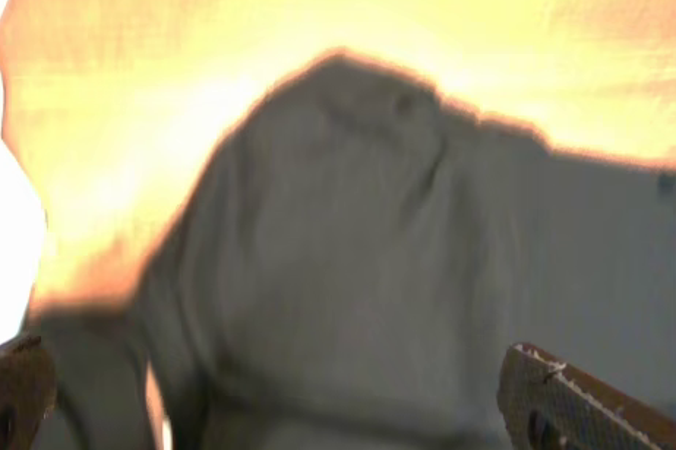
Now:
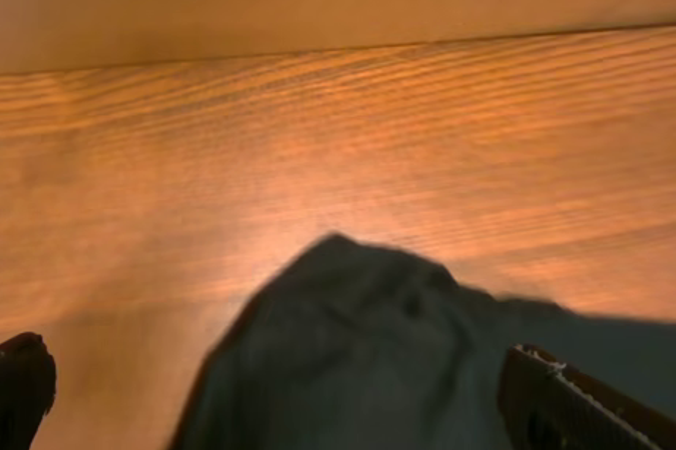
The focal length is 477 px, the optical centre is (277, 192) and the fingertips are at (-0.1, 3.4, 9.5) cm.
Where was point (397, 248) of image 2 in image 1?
[398, 74]
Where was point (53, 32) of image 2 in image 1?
out of view
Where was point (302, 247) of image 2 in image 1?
[308, 61]
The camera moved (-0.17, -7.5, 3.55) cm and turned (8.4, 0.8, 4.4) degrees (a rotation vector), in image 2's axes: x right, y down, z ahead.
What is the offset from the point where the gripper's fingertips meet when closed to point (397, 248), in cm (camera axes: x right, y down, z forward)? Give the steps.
In image 1: (398, 74)
Lens distortion: small
With the camera's turn undone = (398, 74) rotated by (-8.4, -0.8, -4.4) degrees = (381, 138)
Parallax in y = 138 − 248 = -110 px
Pixels from centre = 138 − 192 = -54 px
Depth = (focal length × move down − pixels from centre × move ahead) ÷ parallax = (477 × (-7.5) − (-54) × 3.55) ÷ (-110) = (-3577.5 − (-191.7)) ÷ (-110) = -3385.8 ÷ (-110) = 30.8 cm
Right of the camera = (x − centre x) × depth ÷ focal length = (397 − 277) × 30.8 ÷ 477 = 7.7 cm
Down from the camera = (y − centre y) × depth ÷ focal length = (248 − 192) × 30.8 ÷ 477 = 3.6 cm
Offset = (right, down, depth) − fingertips = (7.7, 3.6, 30.8) − (-0.1, 3.4, 9.5) = (7.8, 0.2, 21.3) cm
Between the fingers? no
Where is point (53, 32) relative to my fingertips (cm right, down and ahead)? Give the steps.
In image 1: out of view, so can't triangulate
Depth by eye ≈ 28.0 cm
Right of the camera ≈ -13.3 cm
Down from the camera ≈ -9.5 cm
Offset = (right, down, depth) − fingertips = (-13.3, -9.5, 28.0) − (-0.1, 3.4, 9.5) = (-13.2, -12.9, 18.5) cm
Between the fingers? no
